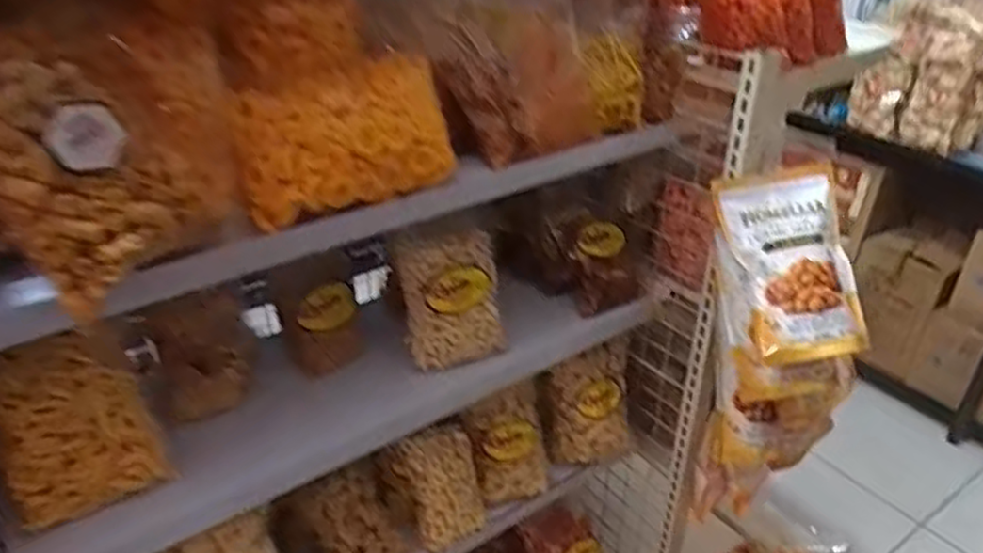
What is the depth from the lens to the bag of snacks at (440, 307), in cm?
102.5
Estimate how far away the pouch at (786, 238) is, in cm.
98.4
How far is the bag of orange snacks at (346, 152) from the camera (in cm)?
75.4
